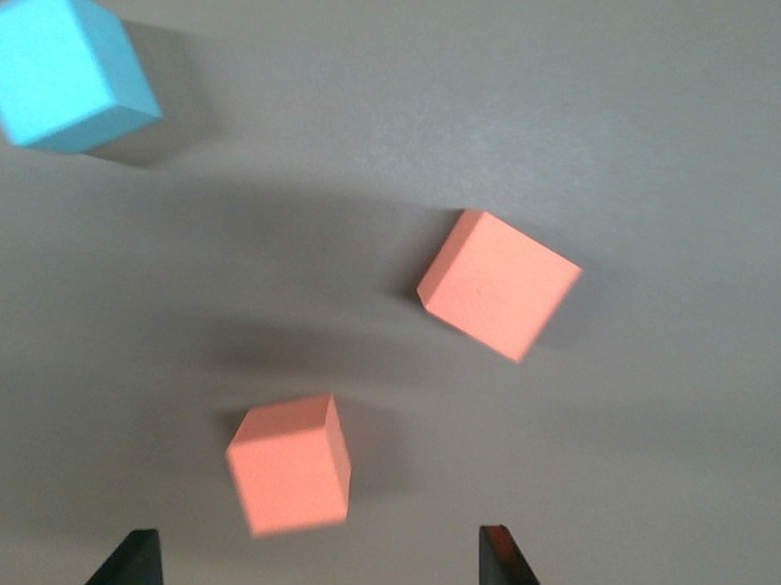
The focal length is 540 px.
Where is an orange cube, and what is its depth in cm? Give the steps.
Pixel: (288, 464)
Edges: (277, 404), (302, 529)
Apparent size = sqrt((302 - 277)^2 + (529 - 404)^2) = 127 px
Real size ≈ 8.1 cm
Distance from the camera = focal length * real size / apparent size = 540 * 8.1 / 127 = 34.4 cm
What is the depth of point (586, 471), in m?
0.374
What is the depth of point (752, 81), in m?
0.308
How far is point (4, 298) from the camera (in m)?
0.360
